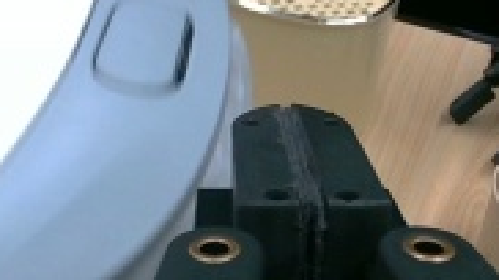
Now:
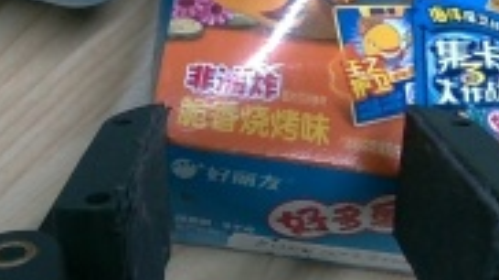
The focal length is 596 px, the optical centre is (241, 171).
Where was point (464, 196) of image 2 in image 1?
on the gripper
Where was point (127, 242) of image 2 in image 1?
on the gripper
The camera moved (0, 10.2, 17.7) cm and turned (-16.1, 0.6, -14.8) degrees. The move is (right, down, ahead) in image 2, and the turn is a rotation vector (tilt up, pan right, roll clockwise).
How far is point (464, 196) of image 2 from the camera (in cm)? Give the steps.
In image 1: it moves with the camera, so can't triangulate
Depth ≈ 8.3 cm
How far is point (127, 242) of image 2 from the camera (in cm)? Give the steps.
In image 1: it moves with the camera, so can't triangulate
Depth ≈ 7.7 cm
